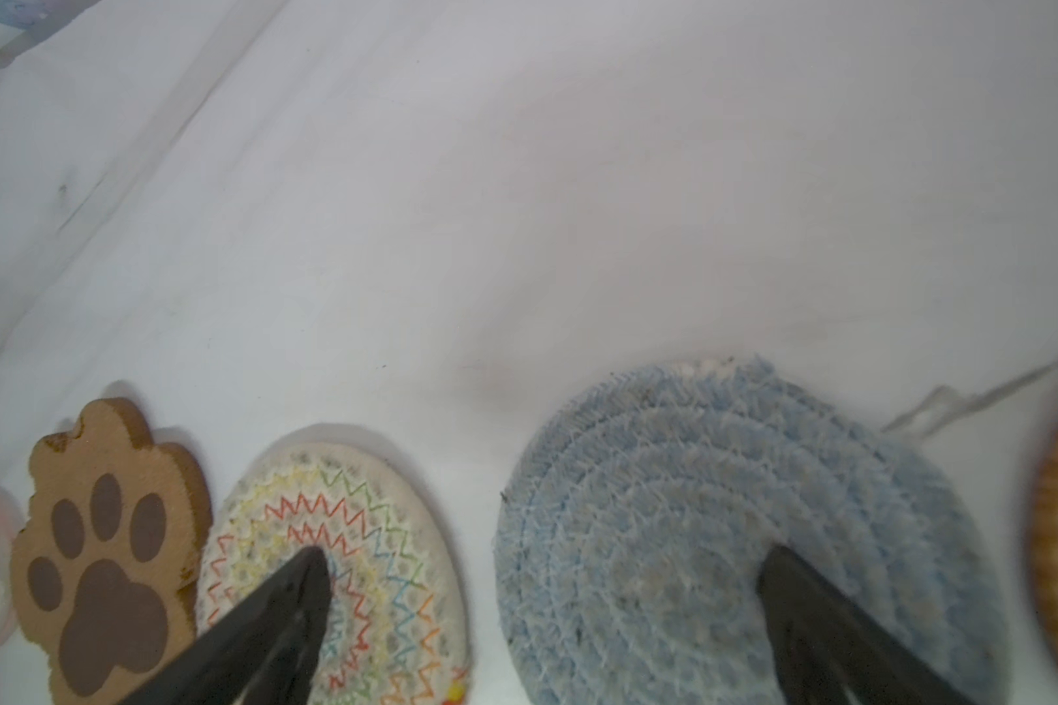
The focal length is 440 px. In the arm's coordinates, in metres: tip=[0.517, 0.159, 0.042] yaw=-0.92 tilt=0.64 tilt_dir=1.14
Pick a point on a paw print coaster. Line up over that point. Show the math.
Paw print coaster: at (106, 551)
Spot straight below the gripper: (561, 536)
Offset right in the picture ≈ -0.186 m
Offset up in the picture ≈ -0.024 m
Picture right, in the arm's axes = (cos(yaw), sin(yaw)) = (cos(-0.92), sin(-0.92)) = (0.606, -0.796)
Picture up, in the arm's axes = (-sin(yaw), cos(yaw)) = (0.796, 0.606)
Move = offset right × picture right + offset up × picture up = -0.186 × (0.606, -0.796) + (-0.024) × (0.796, 0.606) = (-0.132, 0.134) m
New position = tip + move = (0.517, 0.159) + (-0.132, 0.134) = (0.385, 0.293) m
Length of the move = √((-0.132)² + 0.134²) = 0.188 m
Lined up already (within 0.02 m)? 0.188 ≥ 0.02, so no
